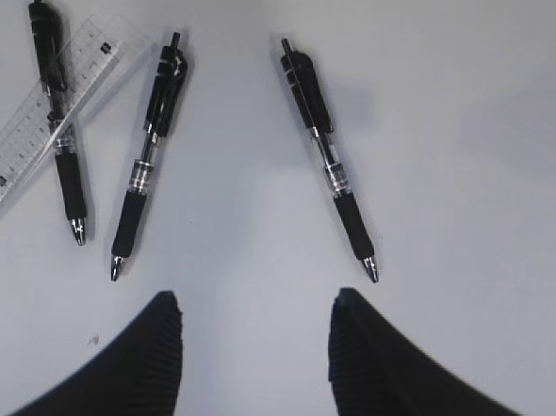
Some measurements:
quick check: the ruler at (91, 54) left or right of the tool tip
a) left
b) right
a) left

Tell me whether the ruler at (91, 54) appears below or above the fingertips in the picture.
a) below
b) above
b) above

